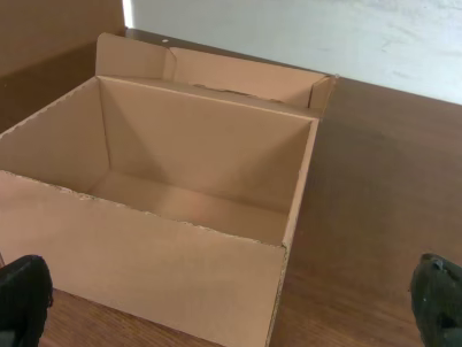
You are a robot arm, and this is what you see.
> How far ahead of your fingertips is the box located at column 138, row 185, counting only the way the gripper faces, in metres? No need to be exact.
0.23 metres
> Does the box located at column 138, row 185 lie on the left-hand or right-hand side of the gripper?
left
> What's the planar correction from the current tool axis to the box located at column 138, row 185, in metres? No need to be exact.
left by 0.09 metres, then down by 0.12 metres
